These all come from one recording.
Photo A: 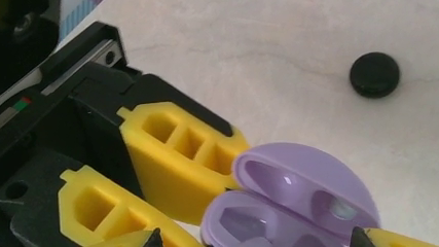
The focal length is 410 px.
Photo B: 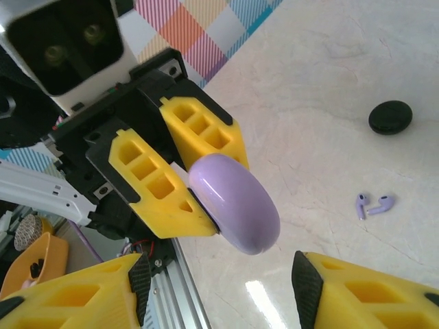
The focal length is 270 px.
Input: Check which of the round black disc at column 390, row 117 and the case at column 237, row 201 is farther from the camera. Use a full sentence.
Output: Comparing the round black disc at column 390, row 117 with the case at column 237, row 201, the object at greater depth is the round black disc.
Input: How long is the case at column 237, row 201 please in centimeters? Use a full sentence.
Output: At its longest, the case at column 237, row 201 measures roughly 4.6 centimeters.
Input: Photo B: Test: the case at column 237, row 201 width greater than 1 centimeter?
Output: yes
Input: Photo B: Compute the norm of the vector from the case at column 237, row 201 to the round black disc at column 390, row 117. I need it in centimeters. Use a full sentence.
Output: Measured point to point, the case at column 237, row 201 and the round black disc at column 390, row 117 are 33.7 centimeters apart.
